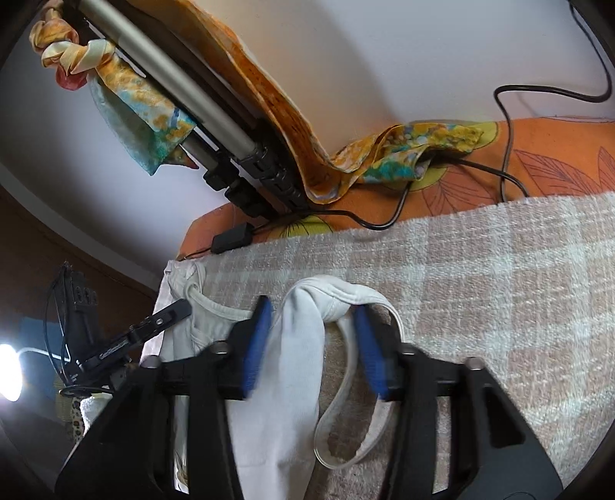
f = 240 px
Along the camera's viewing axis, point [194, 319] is 0.20 m out.
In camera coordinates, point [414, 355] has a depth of 0.07 m.
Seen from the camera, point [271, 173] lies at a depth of 0.16 m.
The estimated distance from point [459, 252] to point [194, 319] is 0.22 m.
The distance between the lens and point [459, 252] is 0.11 m.
